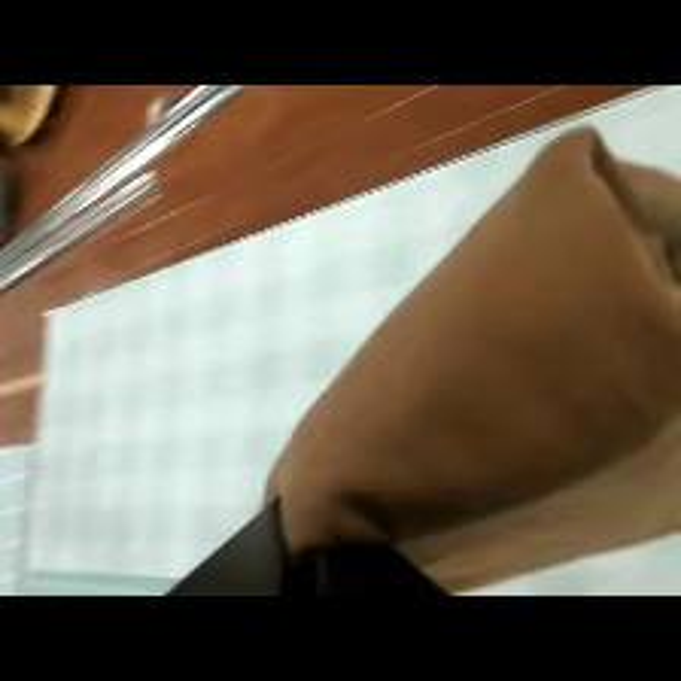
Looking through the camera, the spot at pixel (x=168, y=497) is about 32.0 in away.
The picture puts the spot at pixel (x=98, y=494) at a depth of 35.7 in.
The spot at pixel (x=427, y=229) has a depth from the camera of 24.4 in.
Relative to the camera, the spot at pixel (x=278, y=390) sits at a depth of 28.0 in.
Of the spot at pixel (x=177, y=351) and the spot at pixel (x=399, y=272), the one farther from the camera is the spot at pixel (x=177, y=351).
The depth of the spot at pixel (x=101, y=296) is 38.2 in.
